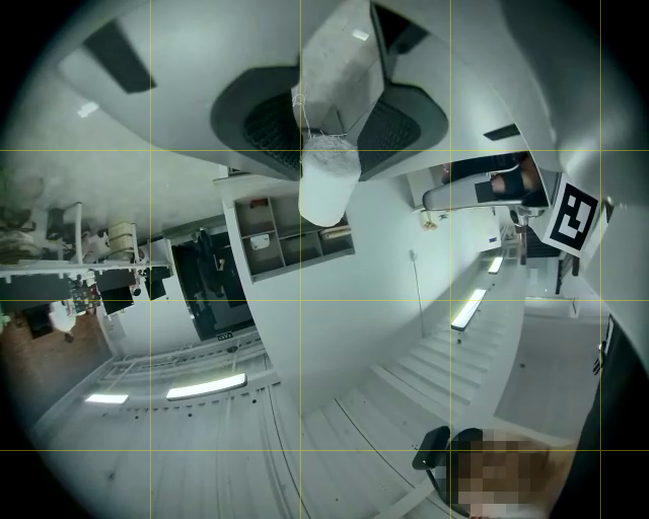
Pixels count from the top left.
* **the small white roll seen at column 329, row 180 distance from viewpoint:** 3.8 in.
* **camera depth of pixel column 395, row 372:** 59.3 in.
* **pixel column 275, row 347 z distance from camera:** 44.9 in.
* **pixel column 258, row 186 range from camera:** 32.9 in.
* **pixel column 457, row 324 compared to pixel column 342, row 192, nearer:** Pixel column 342, row 192.
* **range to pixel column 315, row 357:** 50.1 in.
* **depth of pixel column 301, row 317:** 48.6 in.
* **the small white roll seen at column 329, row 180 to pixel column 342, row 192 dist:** 0.5 in.
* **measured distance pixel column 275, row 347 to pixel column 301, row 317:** 13.4 in.
